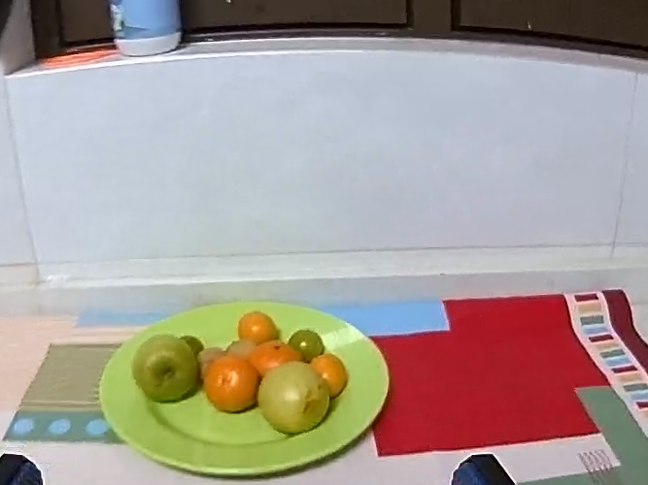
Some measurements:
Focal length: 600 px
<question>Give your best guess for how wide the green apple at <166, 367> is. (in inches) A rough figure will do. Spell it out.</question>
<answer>Two inches</answer>
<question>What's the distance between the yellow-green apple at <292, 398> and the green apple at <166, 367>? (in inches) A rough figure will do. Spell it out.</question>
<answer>Four inches</answer>
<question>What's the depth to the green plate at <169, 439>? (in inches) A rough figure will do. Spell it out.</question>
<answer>Sixteen inches</answer>
